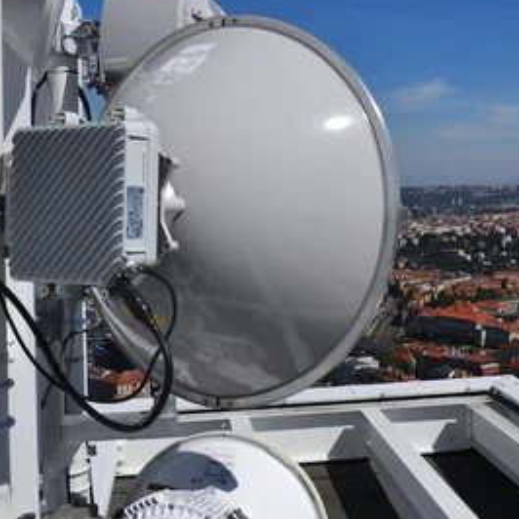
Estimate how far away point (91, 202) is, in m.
1.597
